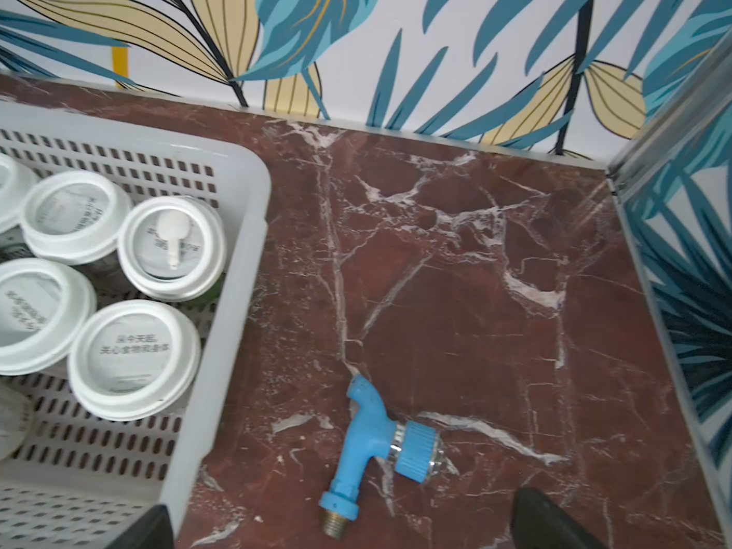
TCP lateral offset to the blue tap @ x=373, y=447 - Right 0.020 metres
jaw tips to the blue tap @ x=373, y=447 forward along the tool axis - 0.129 metres
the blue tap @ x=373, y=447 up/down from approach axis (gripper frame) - Down 0.118 metres
